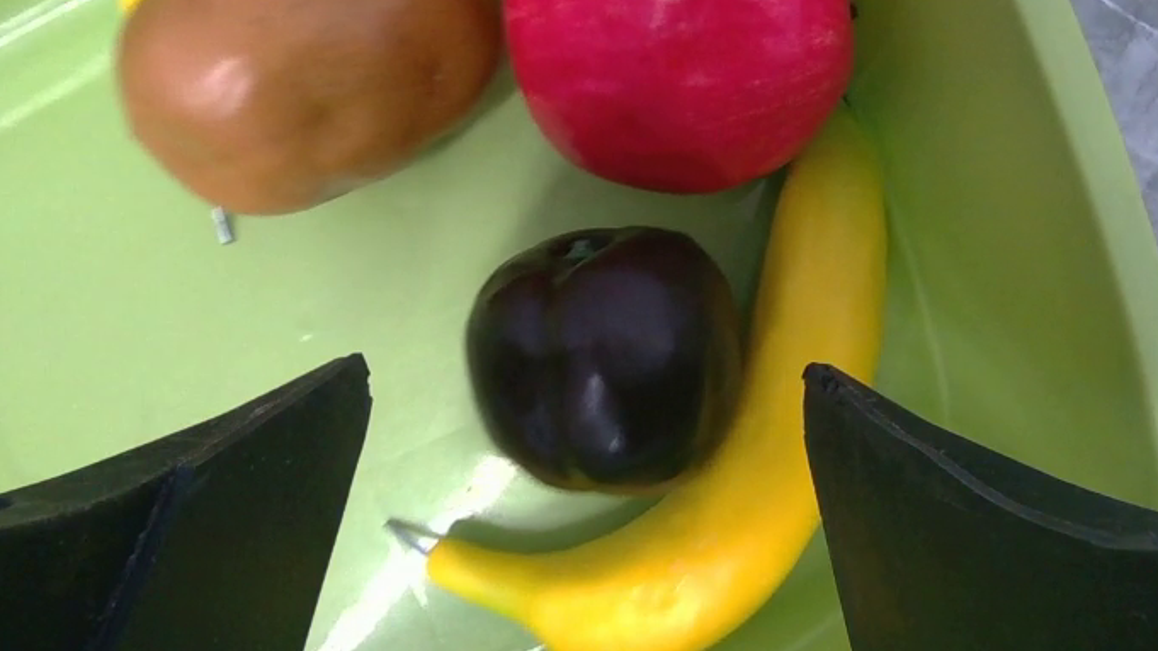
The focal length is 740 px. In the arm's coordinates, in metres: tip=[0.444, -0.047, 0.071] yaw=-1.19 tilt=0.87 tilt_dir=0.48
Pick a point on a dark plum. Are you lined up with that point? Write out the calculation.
Dark plum: pixel (602, 333)
Spot straight below the gripper: (580, 376)
Error right in the picture ≈ 0.006 m
Error up in the picture ≈ 0.009 m
Picture right, in the arm's axes = (cos(yaw), sin(yaw)) = (cos(-1.19), sin(-1.19)) = (0.372, -0.928)
Picture up, in the arm's axes = (-sin(yaw), cos(yaw)) = (0.928, 0.372)
Move = error right · picture right + error up · picture up = 0.006 · (0.372, -0.928) + 0.009 · (0.928, 0.372) = (0.011, -0.002) m
Goal = tip + move = (0.444, -0.047) + (0.011, -0.002) = (0.455, -0.049) m
Distance to move = √(0.011² + (-0.002)²) = 0.011 m
Lined up (within 0.02 m)? 0.011 < 0.02, so yes
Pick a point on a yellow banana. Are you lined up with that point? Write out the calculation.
Yellow banana: pixel (628, 600)
Spot straight below the gripper: (580, 376)
Error right in the picture ≈ 0.007 m
Error up in the picture ≈ -0.057 m
Picture right, in the arm's axes = (cos(yaw), sin(yaw)) = (cos(-1.19), sin(-1.19)) = (0.372, -0.928)
Picture up, in the arm's axes = (-sin(yaw), cos(yaw)) = (0.928, 0.372)
Move = error right · picture right + error up · picture up = 0.007 · (0.372, -0.928) + (-0.057) · (0.928, 0.372) = (-0.050, -0.028) m
Goal = tip + move = (0.444, -0.047) + (-0.050, -0.028) = (0.394, -0.075) m
Distance to move = √((-0.050)² + (-0.028)²) = 0.057 m
Lined up (within 0.02 m)? 0.057 ≥ 0.02, so no
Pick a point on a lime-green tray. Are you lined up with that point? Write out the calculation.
Lime-green tray: pixel (82, 328)
Spot straight below the gripper: (580, 376)
Error right in the picture ≈ -0.158 m
Error up in the picture ≈ 0.005 m
Picture right, in the arm's axes = (cos(yaw), sin(yaw)) = (cos(-1.19), sin(-1.19)) = (0.372, -0.928)
Picture up, in the arm's axes = (-sin(yaw), cos(yaw)) = (0.928, 0.372)
Move = error right · picture right + error up · picture up = -0.158 · (0.372, -0.928) + 0.005 · (0.928, 0.372) = (-0.054, 0.148) m
Goal = tip + move = (0.444, -0.047) + (-0.054, 0.148) = (0.390, 0.101) m
Distance to move = √((-0.054)² + 0.148²) = 0.158 m
Lined up (within 0.02 m)? 0.158 ≥ 0.02, so no
